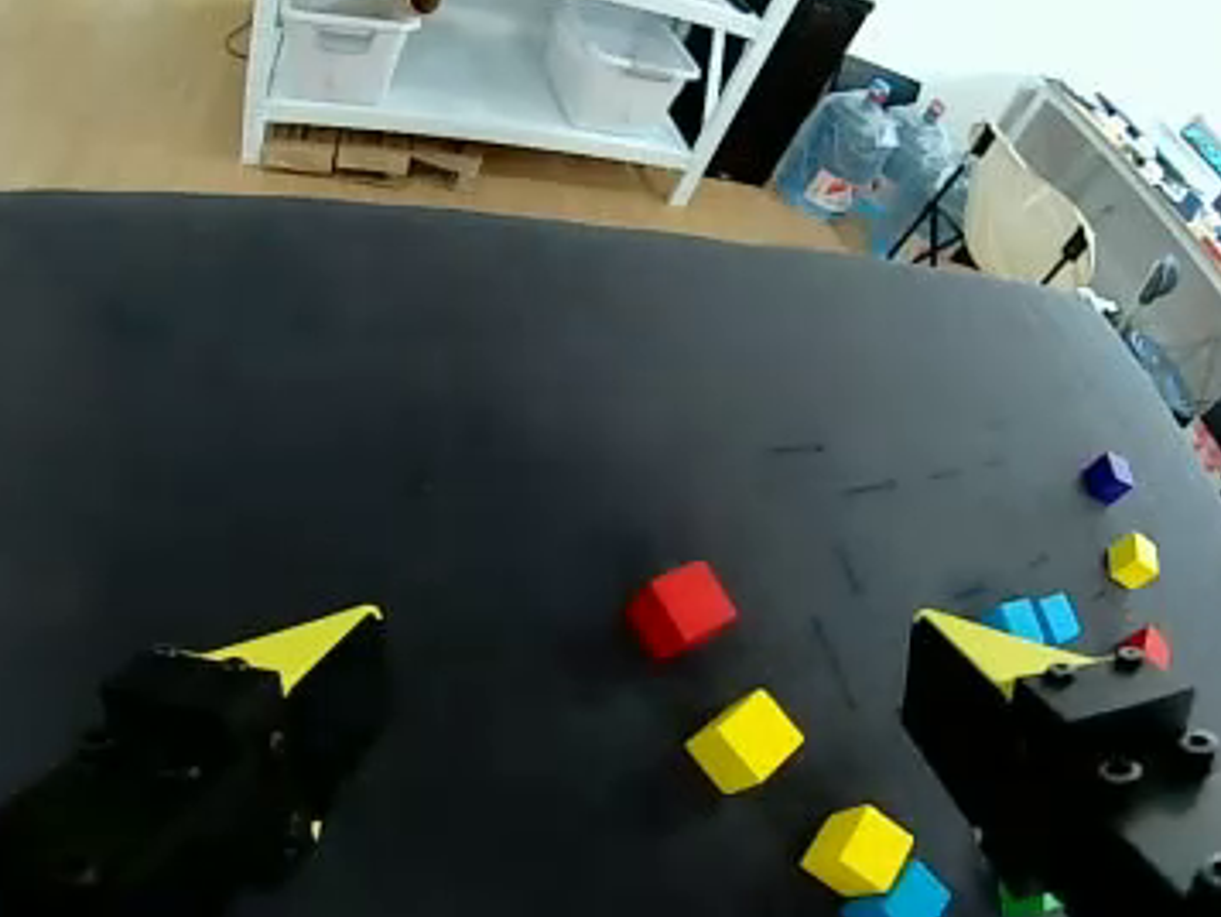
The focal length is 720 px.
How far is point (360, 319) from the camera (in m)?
0.34
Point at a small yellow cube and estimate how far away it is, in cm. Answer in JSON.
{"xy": [1133, 562], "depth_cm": 44.2}
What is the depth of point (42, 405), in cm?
23.3
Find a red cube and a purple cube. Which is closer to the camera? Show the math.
Red cube: pixel (685, 607), depth: about 28.1 cm
Purple cube: pixel (1109, 480), depth: about 50.4 cm
Compare the depths: 28.1 < 50.4
Answer: red cube
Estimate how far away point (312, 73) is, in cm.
129.8
